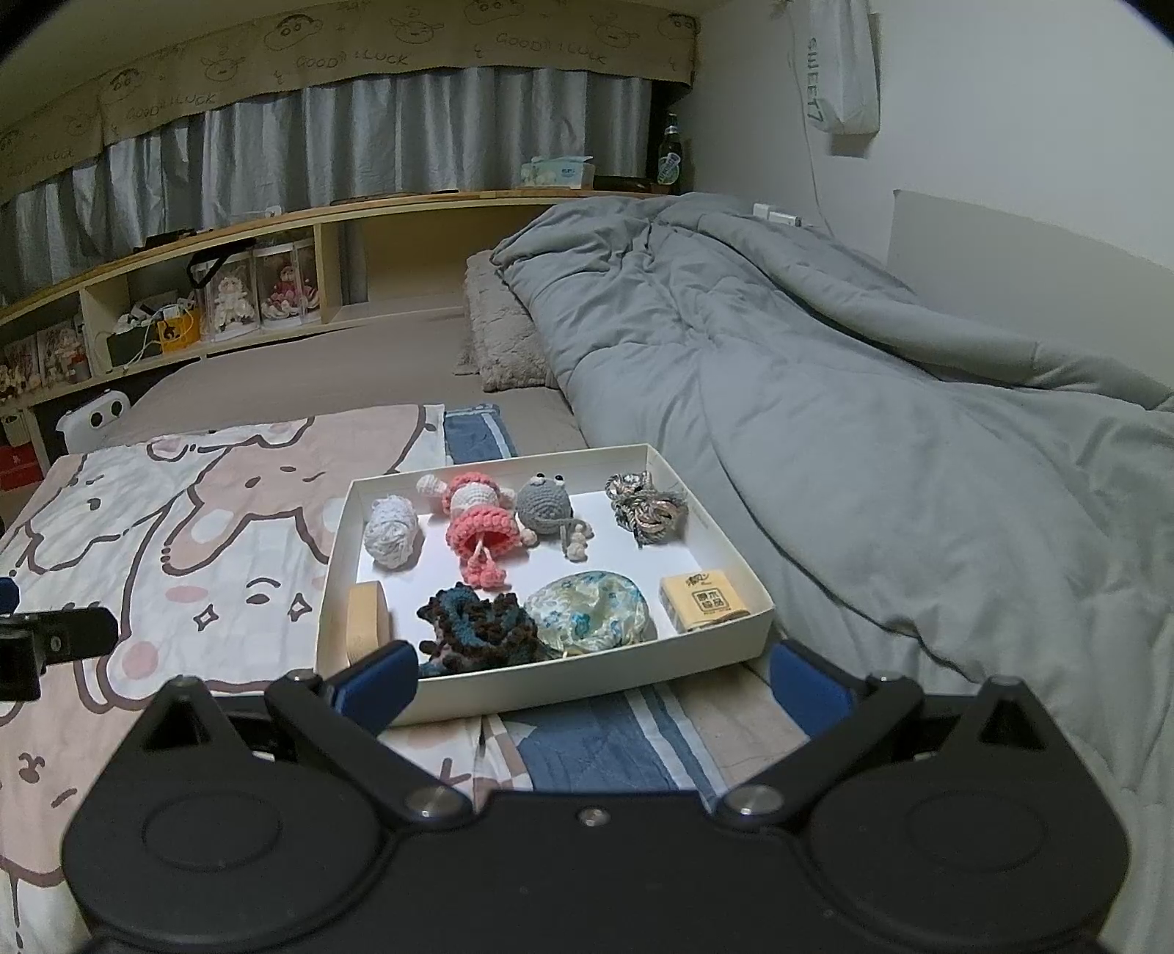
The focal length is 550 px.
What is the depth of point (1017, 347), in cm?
47.3
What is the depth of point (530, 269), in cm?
87.6
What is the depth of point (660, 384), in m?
0.641
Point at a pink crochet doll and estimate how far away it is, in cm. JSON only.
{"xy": [483, 531], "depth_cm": 46.6}
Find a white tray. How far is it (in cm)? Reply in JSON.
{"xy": [674, 654], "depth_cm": 35.5}
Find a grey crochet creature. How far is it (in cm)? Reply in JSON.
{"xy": [544, 508], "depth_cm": 49.1}
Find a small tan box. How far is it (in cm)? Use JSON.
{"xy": [695, 601], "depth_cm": 40.2}
